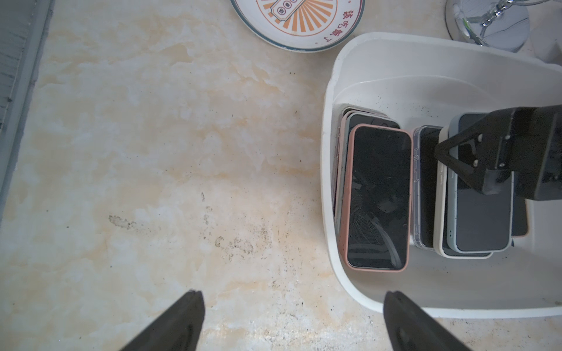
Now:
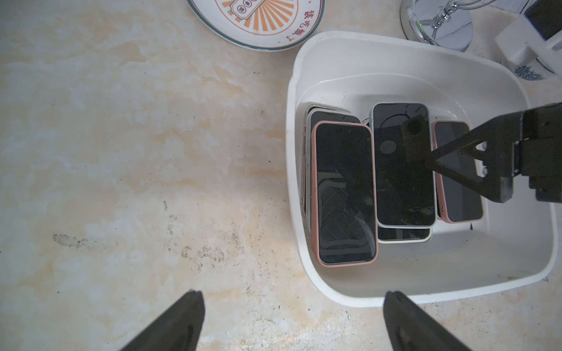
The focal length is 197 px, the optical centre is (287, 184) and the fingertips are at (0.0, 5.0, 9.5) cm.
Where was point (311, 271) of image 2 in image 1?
[340, 271]
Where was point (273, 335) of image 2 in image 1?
[295, 330]
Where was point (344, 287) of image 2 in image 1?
[370, 291]
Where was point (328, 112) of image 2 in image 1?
[365, 115]
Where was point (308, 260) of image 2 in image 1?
[337, 260]
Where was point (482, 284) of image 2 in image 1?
[523, 306]
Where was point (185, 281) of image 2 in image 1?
[217, 268]
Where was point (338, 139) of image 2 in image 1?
[377, 143]
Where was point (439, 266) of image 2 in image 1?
[473, 281]
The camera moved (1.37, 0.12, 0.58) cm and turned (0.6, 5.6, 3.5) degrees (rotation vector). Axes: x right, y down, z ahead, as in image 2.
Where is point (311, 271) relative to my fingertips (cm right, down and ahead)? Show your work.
In image 1: (340, 271)
Lens distortion: small
Corrected for the turn = (340, 271) rotated by (-0.6, -5.6, -3.5) degrees = (325, 269)
Shift in x = 325 - 311 = 14 px
Pixels from centre = 325 - 287 = 38 px
Depth = (focal length * move right - pixels from centre * move ahead) / shift = (197 * 1.37 - 38 * 0.58) / 14 = (269.89 - 22.04) / 14 = 247.85 / 14 = 17.7 cm
Right of the camera ≈ 2.2 cm
Down from the camera ≈ 7.3 cm
From the fingertips = (right, down, depth) - fingertips = (2.2, 7.3, 17.7) - (0.0, 5.0, 9.5) = (2.2, 2.3, 8.2) cm
Between the fingers? no
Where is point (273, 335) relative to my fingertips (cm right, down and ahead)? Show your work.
In image 1: (295, 330)
Lens distortion: small
Corrected for the turn = (295, 330) rotated by (-0.6, -5.6, -3.5) degrees = (285, 333)
Shift in x = 285 - 273 = 12 px
Pixels from centre = 285 - 287 = -2 px
Depth = (focal length * move right - pixels from centre * move ahead) / shift = (197 * 1.37 - (-2) * 0.58) / 12 = (269.89 - (-1.16)) / 12 = 271.05 / 12 = 22.6 cm
Right of the camera ≈ -1.7 cm
Down from the camera ≈ 16.2 cm
From the fingertips = (right, down, depth) - fingertips = (-1.7, 16.2, 22.6) - (0.0, 5.0, 9.5) = (-1.7, 11.2, 13.1) cm
Between the fingers? no
